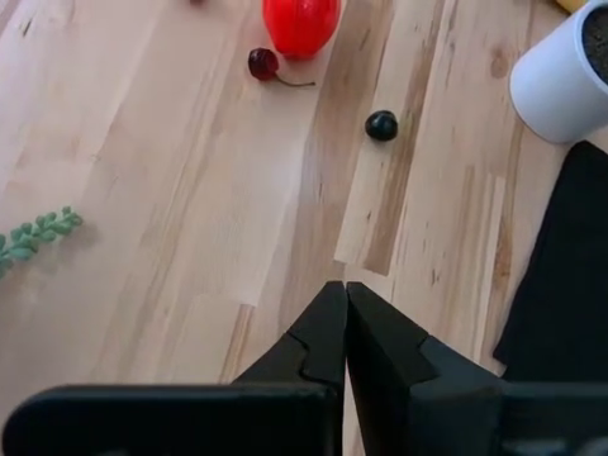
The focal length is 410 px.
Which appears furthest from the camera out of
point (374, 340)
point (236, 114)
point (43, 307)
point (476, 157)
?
point (476, 157)

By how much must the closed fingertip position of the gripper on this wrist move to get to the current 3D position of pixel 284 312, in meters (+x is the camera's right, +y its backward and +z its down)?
(-0.027, -0.179, 0.039)

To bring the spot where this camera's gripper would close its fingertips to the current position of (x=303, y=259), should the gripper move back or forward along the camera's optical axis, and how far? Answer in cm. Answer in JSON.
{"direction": "forward", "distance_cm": 19.0}

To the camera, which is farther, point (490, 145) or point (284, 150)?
point (490, 145)

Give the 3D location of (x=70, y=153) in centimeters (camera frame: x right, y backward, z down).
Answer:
(-15.8, -27.9, -5.0)

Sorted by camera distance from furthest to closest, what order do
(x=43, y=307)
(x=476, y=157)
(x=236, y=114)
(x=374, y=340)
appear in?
(x=476, y=157) → (x=236, y=114) → (x=43, y=307) → (x=374, y=340)

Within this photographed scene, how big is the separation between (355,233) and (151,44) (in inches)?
8.17

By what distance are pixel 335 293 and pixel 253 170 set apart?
0.719 feet

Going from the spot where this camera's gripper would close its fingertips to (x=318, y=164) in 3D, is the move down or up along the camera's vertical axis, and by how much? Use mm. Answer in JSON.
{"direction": "up", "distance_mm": 69}

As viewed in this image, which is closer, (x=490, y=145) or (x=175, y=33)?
(x=175, y=33)

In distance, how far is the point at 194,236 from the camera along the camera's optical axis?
0.936 ft

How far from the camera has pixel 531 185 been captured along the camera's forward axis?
0.356 meters

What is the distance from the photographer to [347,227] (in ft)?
1.020

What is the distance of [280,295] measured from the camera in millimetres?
290

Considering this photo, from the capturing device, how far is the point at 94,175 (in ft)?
0.917

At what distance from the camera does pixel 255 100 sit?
1.037 ft

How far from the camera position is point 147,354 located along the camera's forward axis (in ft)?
0.865

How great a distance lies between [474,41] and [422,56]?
0.060m

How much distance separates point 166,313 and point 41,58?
197 mm

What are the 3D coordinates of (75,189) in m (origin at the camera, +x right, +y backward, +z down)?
(-0.152, -0.275, -0.026)

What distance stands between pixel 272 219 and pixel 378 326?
8.92 inches

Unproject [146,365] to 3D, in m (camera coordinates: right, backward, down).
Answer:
(-0.100, -0.262, 0.088)

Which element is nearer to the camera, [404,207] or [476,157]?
[404,207]

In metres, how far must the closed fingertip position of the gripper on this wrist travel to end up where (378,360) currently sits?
0.037

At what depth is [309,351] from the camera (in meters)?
0.067

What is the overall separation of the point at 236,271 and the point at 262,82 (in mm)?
148

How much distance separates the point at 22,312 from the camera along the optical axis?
253 mm
